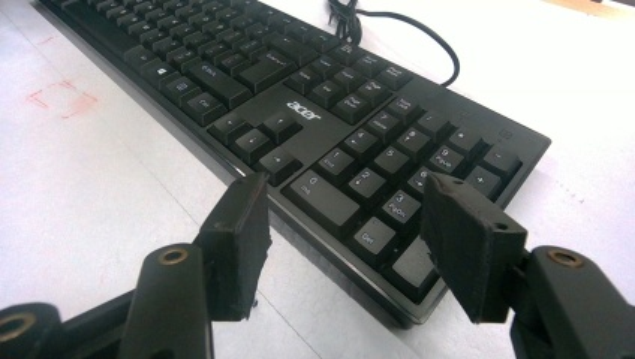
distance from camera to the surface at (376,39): 272 mm
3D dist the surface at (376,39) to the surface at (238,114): 151 mm
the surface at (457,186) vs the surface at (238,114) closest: The surface at (457,186)
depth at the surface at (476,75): 242 mm
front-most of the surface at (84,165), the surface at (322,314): The surface at (322,314)
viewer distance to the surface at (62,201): 167 mm
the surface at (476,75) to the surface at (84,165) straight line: 267 mm
